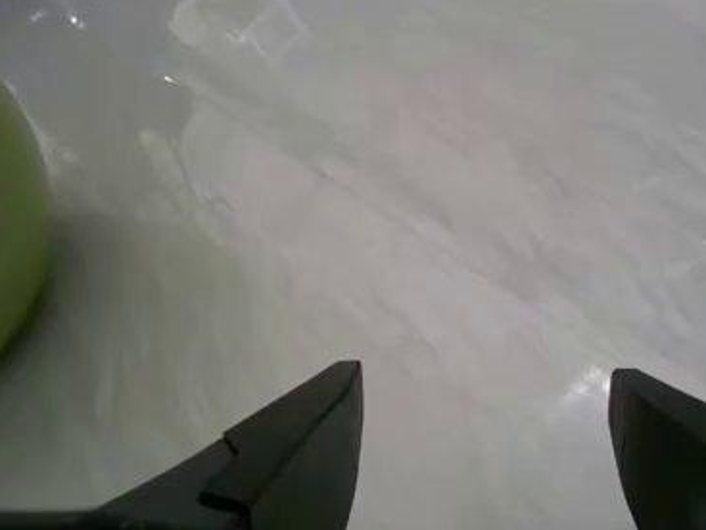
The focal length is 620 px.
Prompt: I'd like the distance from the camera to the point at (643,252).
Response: 172 mm

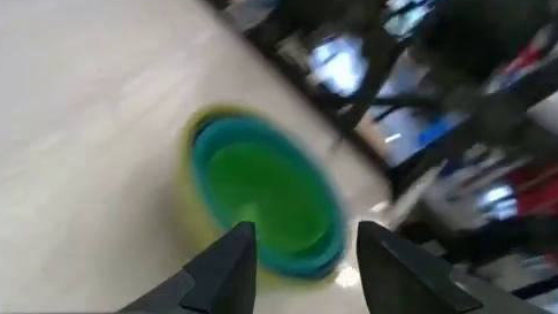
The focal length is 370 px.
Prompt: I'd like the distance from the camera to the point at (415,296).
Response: 70 mm

